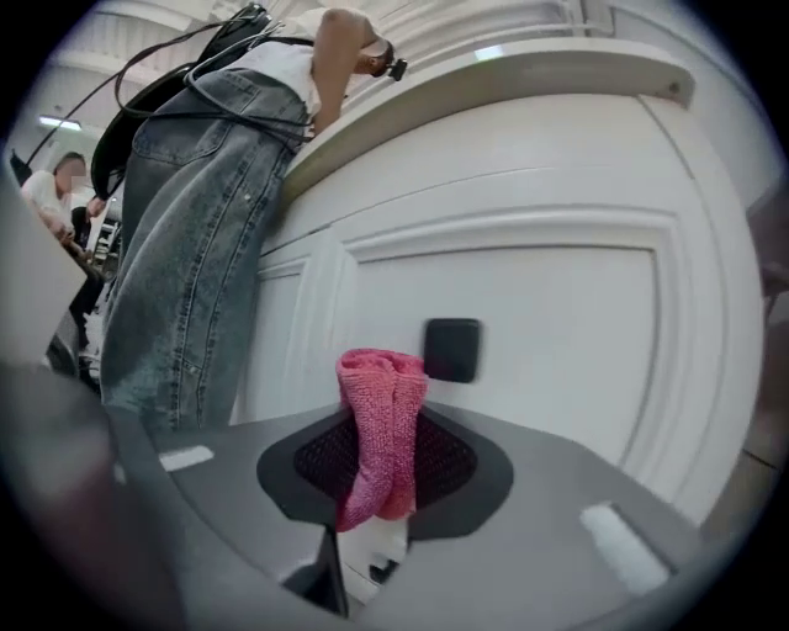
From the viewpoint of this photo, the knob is 8 centimetres away.
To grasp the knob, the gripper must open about 3 centimetres.
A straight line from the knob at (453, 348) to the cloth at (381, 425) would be 5 centimetres long.
